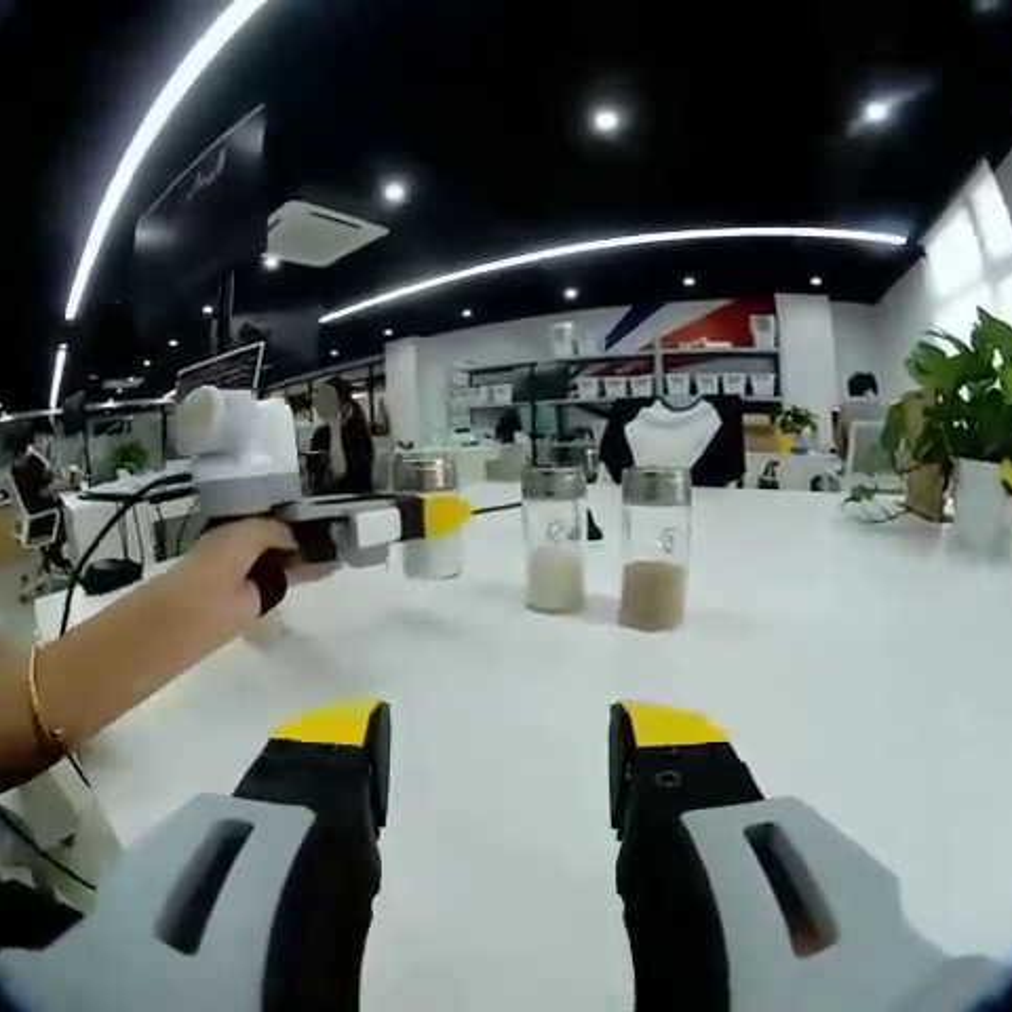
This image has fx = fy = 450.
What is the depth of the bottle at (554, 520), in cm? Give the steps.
True size ≈ 12.0 cm
Opposite edges: (553, 469), (558, 612)
Size in the image = √((558 - 553)² + (612 - 469)²) = 143 px
Distance from the camera = focal length · true size / size in the image = 450 · 12.0 / 143 = 37.8 cm
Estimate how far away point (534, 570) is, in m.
0.374
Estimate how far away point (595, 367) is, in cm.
524.4
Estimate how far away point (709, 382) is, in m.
4.439
